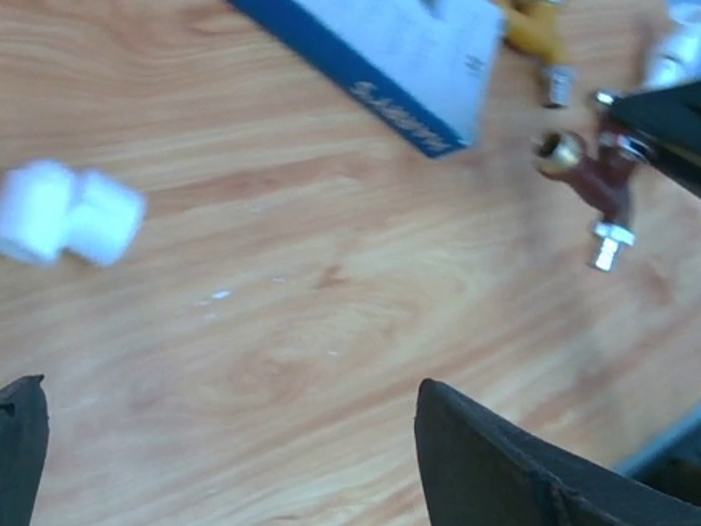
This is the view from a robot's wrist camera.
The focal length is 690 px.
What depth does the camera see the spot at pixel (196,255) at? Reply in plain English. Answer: It's about 35.0 centimeters away.
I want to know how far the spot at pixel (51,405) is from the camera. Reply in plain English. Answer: That's 28.6 centimeters.
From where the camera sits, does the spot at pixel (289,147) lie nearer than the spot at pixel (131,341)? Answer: no
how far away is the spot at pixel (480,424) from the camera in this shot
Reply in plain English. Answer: The camera is 11.8 centimeters from the spot at pixel (480,424).
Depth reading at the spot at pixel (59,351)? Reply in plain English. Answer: Roughly 29.4 centimeters from the viewpoint.
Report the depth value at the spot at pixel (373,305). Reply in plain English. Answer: Depth: 42.2 centimeters.
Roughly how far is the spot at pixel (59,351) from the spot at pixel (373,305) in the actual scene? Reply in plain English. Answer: About 19.3 centimeters, straight-line.
